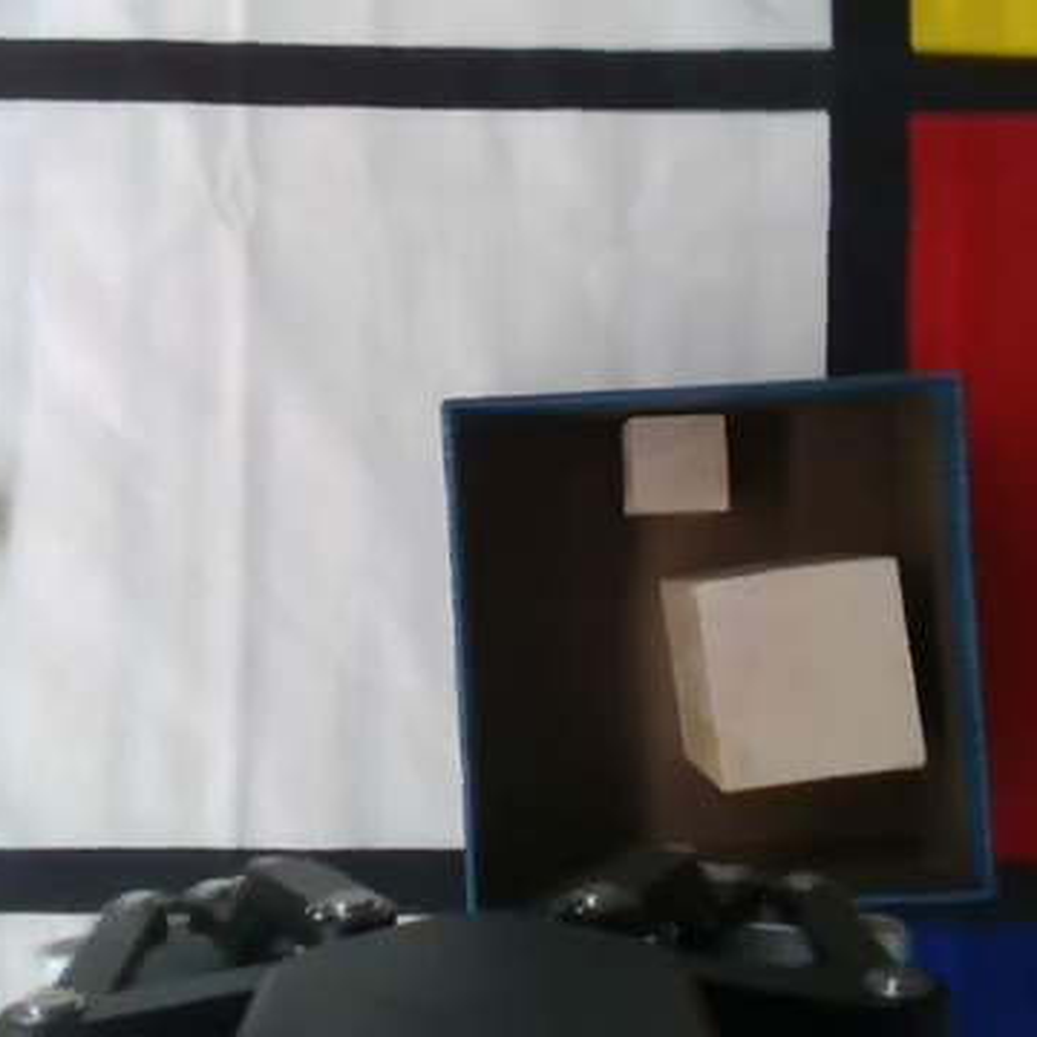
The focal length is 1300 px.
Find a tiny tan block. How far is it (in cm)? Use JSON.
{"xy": [678, 442], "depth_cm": 40.0}
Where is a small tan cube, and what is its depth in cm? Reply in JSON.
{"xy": [787, 632], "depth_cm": 36.9}
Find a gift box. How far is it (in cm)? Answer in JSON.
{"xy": [845, 473], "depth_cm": 43.0}
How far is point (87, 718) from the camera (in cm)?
42.3
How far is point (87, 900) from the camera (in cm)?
42.0
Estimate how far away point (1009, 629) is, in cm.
43.4
